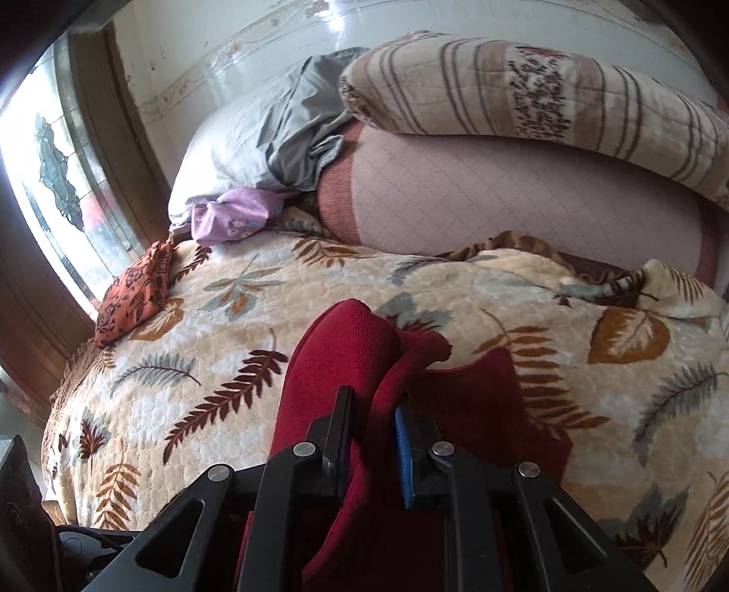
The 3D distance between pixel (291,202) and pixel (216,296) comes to 234mm.
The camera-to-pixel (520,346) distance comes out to 274mm.
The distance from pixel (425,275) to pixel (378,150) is 220mm.
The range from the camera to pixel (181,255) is 565mm.
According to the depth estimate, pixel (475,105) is 226mm from the camera.
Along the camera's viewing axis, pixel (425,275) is 381mm out.
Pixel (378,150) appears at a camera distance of 388mm.
